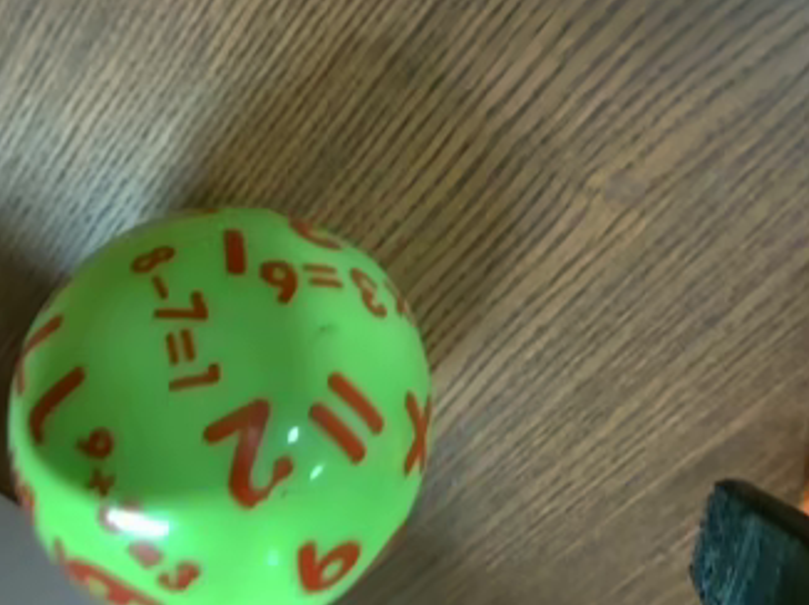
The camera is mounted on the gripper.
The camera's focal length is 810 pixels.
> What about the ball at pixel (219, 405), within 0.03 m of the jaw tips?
Yes.
